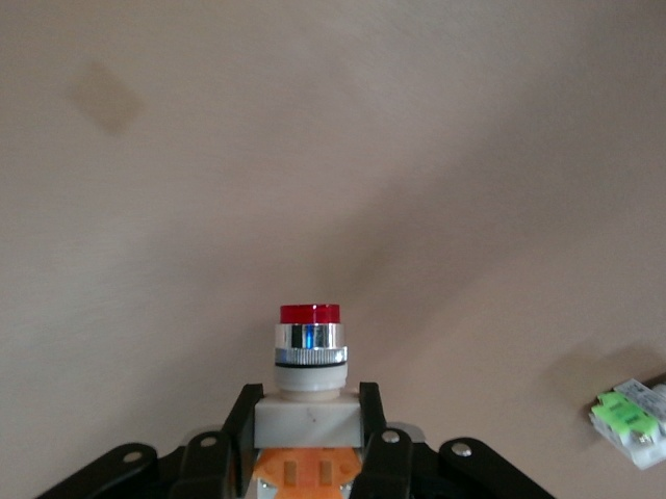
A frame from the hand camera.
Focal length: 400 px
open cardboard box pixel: not in this picture
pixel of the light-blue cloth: no light-blue cloth in view
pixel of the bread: no bread in view
red button position in the image: (310, 349)
the spot at pixel (433, 147) camera distance (m): 0.207
